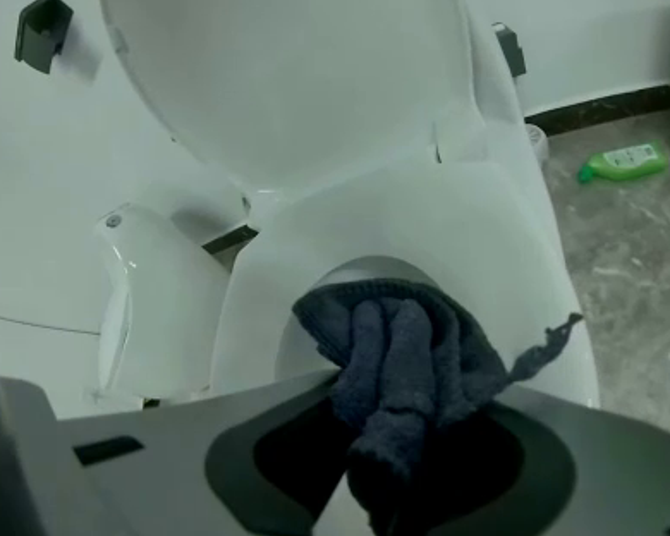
the green bottle at 627,164 to pixel 203,86 straight line	813 millimeters
pixel 566,67 to pixel 346,275 straight line	668 millimeters
pixel 423,390 to pixel 298,332 straight line	238 millimeters
pixel 337,91 to pixel 468,74 straight line	126 millimeters
